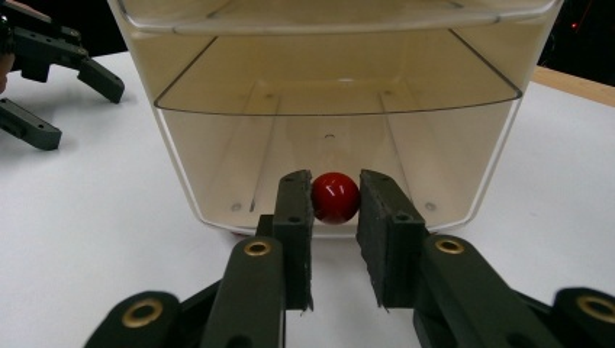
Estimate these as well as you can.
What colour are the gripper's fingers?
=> Black
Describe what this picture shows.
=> A black two-fingered gripper is closed around a shiny red ball-shaped knob in front of a clear plastic container on a white surface, with part of another black mechanism at the left.
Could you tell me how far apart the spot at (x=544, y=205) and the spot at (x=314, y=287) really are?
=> 13.7 cm
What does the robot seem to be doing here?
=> It seems to be gripping the round red knob on a clear plastic container, perhaps to open or close it.
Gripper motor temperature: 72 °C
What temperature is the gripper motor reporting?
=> 72 °C
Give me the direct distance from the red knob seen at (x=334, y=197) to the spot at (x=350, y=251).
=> 6.8 cm
